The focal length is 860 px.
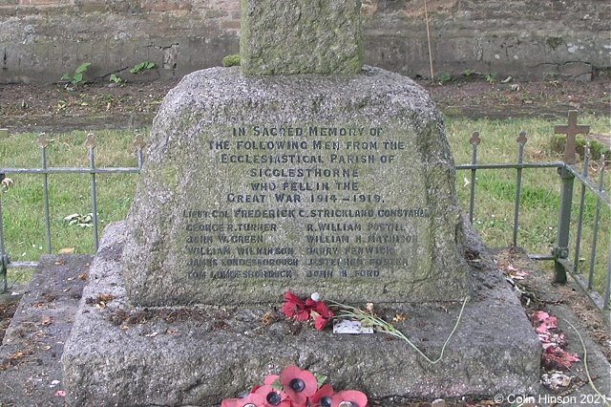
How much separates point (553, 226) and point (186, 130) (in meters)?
3.35

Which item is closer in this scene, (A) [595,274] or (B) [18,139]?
(A) [595,274]

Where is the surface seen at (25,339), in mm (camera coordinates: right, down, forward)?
(-1194, 580, 3682)

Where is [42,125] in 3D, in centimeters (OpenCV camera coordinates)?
(-257, -76, 843)

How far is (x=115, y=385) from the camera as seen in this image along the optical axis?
3178 millimetres

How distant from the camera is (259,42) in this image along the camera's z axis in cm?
355

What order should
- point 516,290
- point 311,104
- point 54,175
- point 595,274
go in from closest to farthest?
point 311,104
point 516,290
point 595,274
point 54,175

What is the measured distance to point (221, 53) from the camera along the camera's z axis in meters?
9.98

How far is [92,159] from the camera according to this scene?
459 cm

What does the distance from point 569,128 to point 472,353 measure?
194 centimetres

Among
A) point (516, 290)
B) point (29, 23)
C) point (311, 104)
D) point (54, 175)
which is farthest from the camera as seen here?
point (29, 23)

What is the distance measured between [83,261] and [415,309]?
1.90 meters

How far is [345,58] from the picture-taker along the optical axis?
358 centimetres

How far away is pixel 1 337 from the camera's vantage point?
4.12m

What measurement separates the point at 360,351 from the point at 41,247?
10.1 feet

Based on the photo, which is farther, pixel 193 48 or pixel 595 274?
pixel 193 48

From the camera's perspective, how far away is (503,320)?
3.44 m

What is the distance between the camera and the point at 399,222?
3502 millimetres

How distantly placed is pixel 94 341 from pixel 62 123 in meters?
5.67

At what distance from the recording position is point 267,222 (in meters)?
3.51

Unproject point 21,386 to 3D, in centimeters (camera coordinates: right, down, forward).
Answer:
(-110, 71, 335)

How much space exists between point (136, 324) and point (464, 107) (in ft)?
20.7

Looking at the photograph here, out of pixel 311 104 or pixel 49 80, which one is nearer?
pixel 311 104
